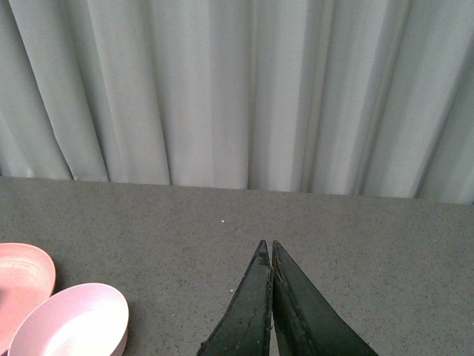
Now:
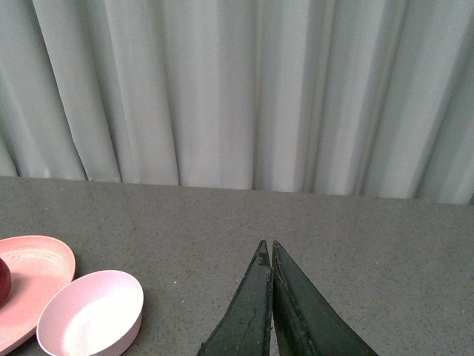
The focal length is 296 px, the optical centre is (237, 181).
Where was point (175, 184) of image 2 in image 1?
[166, 183]
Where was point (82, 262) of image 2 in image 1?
[64, 271]
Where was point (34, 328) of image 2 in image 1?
[6, 351]
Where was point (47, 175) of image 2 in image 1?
[29, 174]
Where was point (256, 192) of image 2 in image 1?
[252, 192]
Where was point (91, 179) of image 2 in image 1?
[76, 178]
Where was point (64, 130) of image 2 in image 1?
[46, 127]
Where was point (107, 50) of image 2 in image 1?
[89, 40]
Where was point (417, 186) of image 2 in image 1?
[419, 185]
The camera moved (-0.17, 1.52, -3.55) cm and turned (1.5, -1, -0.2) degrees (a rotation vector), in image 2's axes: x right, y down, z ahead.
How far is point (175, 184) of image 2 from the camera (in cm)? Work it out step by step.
Match in image 1: (166, 183)
Lens distortion: small
With the camera's turn undone = (166, 183) rotated by (-1.5, 1, 0.2) degrees = (171, 190)
Disparity in y = 190 − 184 = 6 px, too small to triangulate
Depth by eye ≈ 70.7 cm
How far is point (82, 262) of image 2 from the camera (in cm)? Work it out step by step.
Match in image 1: (64, 271)
Lens distortion: small
With the camera's turn undone = (64, 271) rotated by (-1.5, 1, 0.2) degrees = (69, 278)
Disparity in y = 278 − 262 = 16 px
Pixels from centre = 278 − 181 = 97 px
Depth = (focal length × move down − pixels from centre × move ahead) ÷ disparity = (296 × 1.52 − 97 × (-3.55)) ÷ 16 = (449.92 − (-344.35)) ÷ 16 = 794.27 ÷ 16 = 49.6 cm
